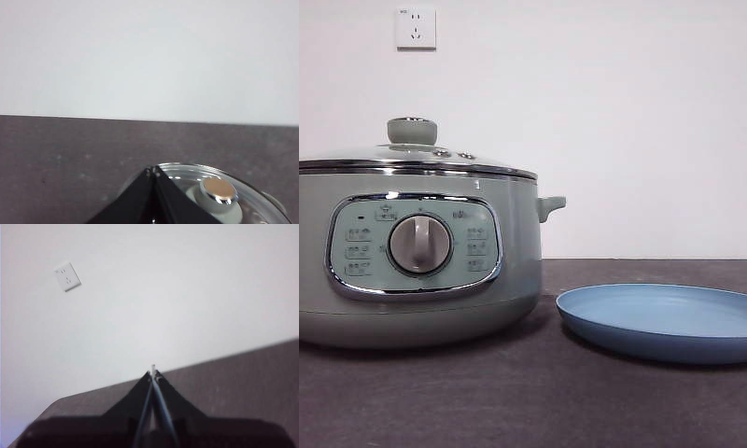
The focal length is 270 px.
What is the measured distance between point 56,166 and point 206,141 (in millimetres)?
437

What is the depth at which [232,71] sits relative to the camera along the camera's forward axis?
2.934ft

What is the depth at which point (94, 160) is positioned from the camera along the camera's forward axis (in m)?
0.633

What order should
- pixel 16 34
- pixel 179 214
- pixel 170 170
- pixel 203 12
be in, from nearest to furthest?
pixel 179 214 < pixel 170 170 < pixel 16 34 < pixel 203 12

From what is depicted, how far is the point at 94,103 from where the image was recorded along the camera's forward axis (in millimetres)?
808

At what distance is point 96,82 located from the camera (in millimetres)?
782

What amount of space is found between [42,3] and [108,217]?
0.695 meters

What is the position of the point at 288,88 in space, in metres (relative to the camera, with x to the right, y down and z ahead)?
(0.500, -0.086, 0.986)

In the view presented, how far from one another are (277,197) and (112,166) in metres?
0.386

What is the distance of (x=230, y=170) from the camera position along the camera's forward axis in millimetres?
694

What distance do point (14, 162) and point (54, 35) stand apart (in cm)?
32.8

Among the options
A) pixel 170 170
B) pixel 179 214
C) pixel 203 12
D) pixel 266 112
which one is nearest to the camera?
pixel 179 214

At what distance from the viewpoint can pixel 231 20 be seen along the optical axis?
0.812m

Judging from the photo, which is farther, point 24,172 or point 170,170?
point 24,172

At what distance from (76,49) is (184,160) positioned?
404 mm

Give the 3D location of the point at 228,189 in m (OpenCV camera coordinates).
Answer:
(0.093, 0.091, 0.317)

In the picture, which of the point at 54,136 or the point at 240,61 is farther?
the point at 240,61

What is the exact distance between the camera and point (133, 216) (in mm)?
83

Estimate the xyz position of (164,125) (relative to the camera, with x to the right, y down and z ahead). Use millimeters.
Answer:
(47, 41, 866)

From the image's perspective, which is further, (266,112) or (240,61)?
(266,112)

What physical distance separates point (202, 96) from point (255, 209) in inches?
21.66

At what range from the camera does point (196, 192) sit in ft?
1.047

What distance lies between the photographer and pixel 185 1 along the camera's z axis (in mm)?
755
